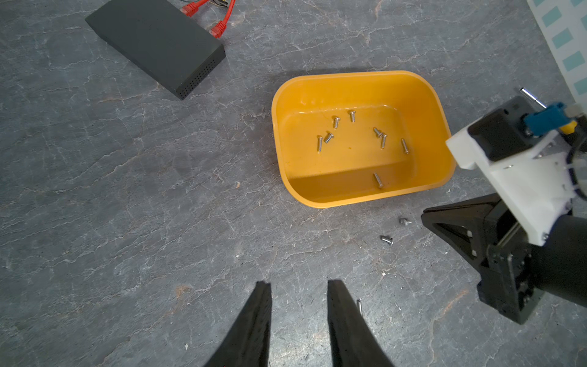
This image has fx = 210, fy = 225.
Seen from the hand camera, aiming at the black box @ <160, 38> calls for a shift up.
By my estimate, the black box @ <160, 38> is 29 centimeters from the camera.
With respect to the gripper tips, the lateral displacement of the black box @ <160, 38> is 19 centimeters to the left.
